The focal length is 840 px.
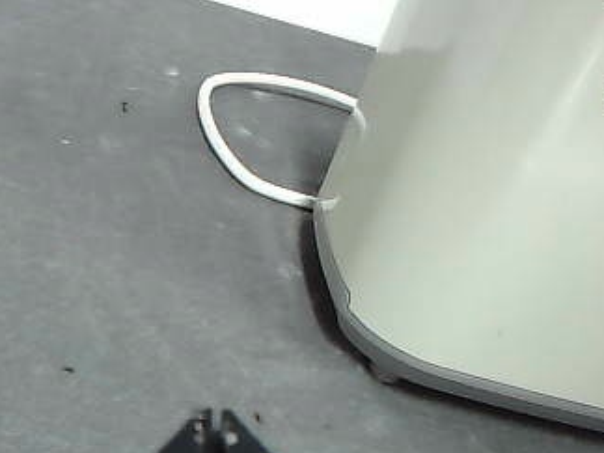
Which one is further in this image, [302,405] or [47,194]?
[47,194]

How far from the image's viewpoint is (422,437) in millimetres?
343

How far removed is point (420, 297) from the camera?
33.7cm

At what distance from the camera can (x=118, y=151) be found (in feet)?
1.53

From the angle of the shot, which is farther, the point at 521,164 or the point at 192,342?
the point at 192,342

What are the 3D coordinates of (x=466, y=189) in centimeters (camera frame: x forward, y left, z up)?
(31.5, -5.9, 1.3)

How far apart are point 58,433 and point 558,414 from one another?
207mm

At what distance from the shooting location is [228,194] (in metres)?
0.47

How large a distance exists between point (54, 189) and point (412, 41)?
18.6 centimetres

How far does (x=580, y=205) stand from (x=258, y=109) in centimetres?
31.3

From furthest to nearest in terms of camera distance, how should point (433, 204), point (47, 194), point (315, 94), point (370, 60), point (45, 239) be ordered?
1. point (370, 60)
2. point (315, 94)
3. point (47, 194)
4. point (45, 239)
5. point (433, 204)

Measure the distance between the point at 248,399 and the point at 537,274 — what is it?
0.12 meters

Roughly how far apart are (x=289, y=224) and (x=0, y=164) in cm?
15.4

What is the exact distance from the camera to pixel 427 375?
0.35m

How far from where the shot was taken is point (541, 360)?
1.135 feet

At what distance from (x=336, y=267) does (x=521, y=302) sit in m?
0.08

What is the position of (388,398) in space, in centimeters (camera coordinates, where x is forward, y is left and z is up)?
(35.8, -3.6, -7.2)

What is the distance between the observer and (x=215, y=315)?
36.6 centimetres

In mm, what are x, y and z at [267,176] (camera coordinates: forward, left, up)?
(501, 20, 30)

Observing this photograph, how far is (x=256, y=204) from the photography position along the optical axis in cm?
46.7

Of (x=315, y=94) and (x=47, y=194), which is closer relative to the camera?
(x=47, y=194)

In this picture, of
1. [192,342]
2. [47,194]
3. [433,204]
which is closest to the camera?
[433,204]

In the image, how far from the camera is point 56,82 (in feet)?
1.70
